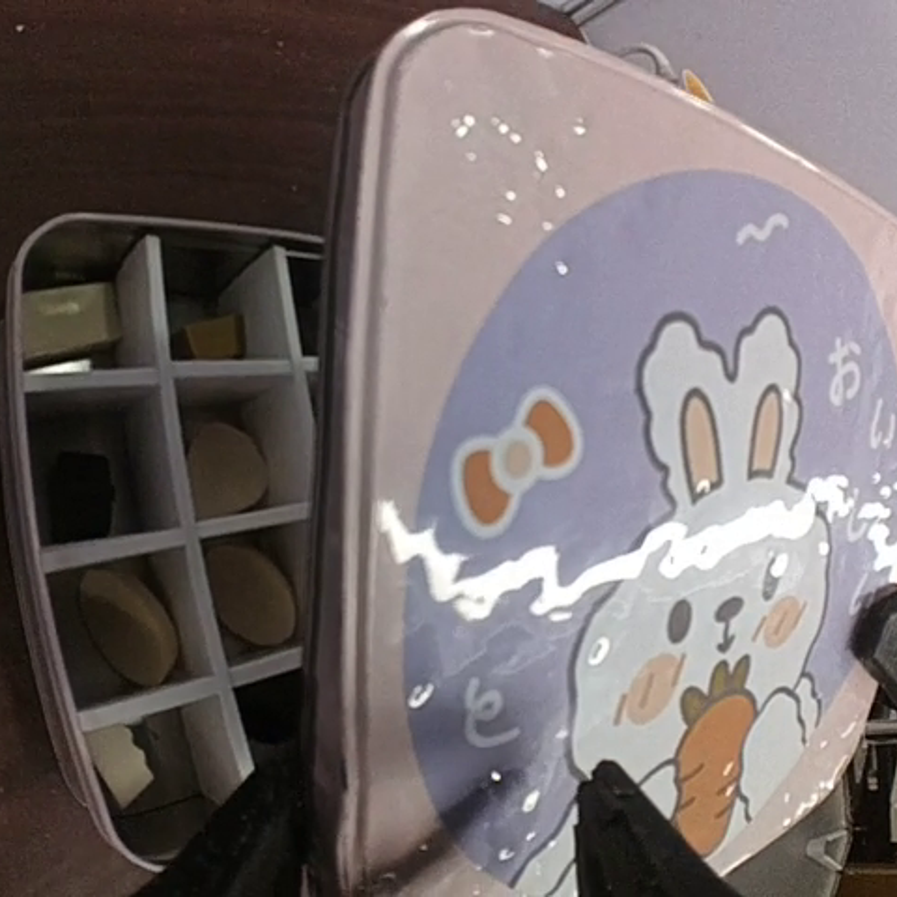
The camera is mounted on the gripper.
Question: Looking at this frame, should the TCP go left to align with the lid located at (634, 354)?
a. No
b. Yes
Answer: a. No

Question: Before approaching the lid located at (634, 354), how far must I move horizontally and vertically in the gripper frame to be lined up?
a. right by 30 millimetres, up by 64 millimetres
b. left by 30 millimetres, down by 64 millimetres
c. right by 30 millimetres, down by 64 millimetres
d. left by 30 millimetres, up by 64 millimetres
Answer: a. right by 30 millimetres, up by 64 millimetres

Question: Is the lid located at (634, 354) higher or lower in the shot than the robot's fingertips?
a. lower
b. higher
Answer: b. higher

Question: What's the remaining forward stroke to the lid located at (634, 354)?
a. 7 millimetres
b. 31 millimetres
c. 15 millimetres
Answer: b. 31 millimetres

